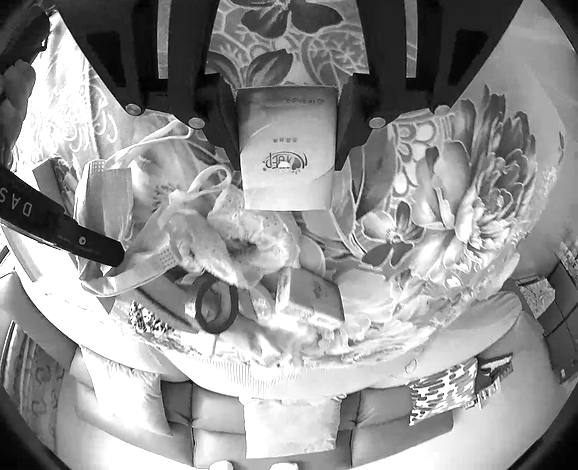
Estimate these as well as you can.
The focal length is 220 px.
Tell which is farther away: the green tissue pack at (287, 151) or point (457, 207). Point (457, 207).
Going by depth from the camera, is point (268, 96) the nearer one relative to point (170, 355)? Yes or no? Yes.
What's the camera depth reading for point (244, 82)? 11.3 centimetres.
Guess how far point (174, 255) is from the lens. 12.0 centimetres.
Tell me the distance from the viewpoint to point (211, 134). 8.4 centimetres.
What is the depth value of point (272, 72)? 10.9 centimetres.
